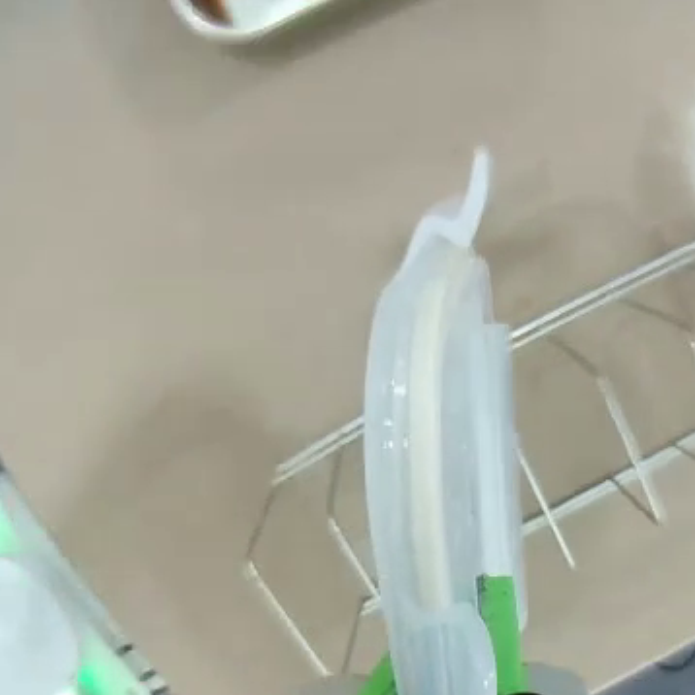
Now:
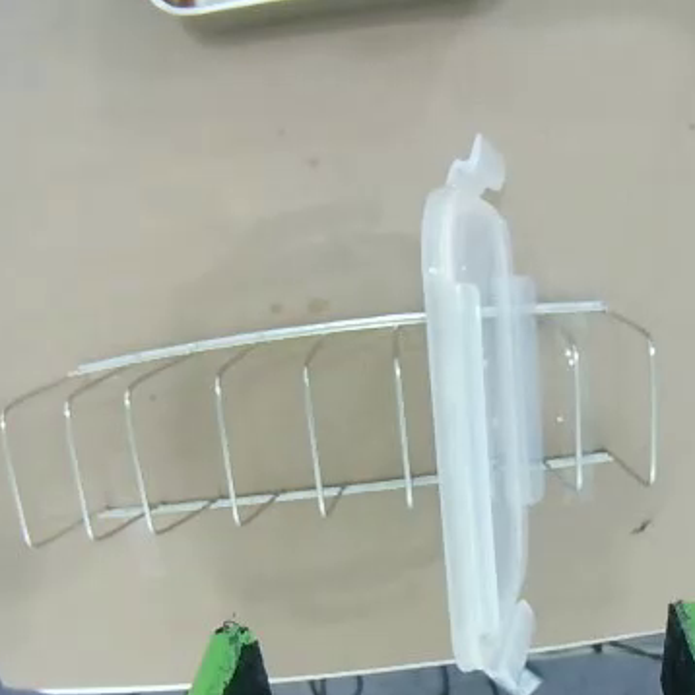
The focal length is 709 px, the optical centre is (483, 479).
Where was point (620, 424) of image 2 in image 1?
out of view
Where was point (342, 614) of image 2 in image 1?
[644, 605]
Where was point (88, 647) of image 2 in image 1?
out of view
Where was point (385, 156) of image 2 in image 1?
[530, 123]
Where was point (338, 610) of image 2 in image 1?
[639, 603]
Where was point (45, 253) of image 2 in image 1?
[180, 364]
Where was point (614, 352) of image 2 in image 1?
out of view
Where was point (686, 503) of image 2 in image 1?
out of view
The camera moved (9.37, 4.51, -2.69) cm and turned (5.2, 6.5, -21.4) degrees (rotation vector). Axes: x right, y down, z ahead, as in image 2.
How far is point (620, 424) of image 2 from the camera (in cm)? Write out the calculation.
Match in image 1: out of view, so can't triangulate
Depth by eye: about 40.0 cm
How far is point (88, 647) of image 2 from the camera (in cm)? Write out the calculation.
Match in image 1: out of view, so can't triangulate
Depth by eye: about 40.8 cm
